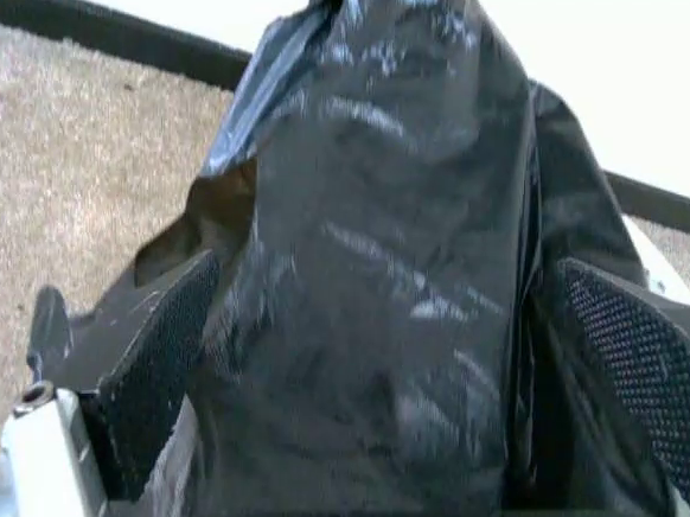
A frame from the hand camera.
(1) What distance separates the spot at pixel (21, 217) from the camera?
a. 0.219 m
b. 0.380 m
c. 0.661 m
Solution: b
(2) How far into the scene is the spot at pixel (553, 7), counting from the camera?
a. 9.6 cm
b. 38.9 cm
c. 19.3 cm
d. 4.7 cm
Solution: b
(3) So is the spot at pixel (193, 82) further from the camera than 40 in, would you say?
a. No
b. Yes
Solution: a
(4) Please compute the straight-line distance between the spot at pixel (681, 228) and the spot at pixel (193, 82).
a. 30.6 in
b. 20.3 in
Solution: a
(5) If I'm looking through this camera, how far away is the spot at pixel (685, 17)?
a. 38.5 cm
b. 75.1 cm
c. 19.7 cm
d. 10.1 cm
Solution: a
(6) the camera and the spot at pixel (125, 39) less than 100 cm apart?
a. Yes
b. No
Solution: a
